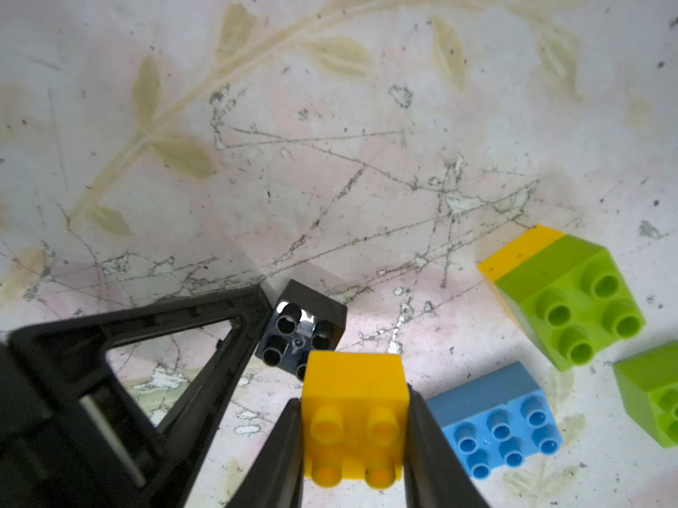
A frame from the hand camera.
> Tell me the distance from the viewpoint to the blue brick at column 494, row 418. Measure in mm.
It's 127mm away.
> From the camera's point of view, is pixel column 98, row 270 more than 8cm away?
yes
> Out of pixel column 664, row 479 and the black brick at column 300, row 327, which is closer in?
The black brick at column 300, row 327 is in front.
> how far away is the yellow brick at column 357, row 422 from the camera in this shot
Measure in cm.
That's 8cm.
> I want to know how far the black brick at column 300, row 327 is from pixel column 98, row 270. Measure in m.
0.11m
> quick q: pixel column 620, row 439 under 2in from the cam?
no
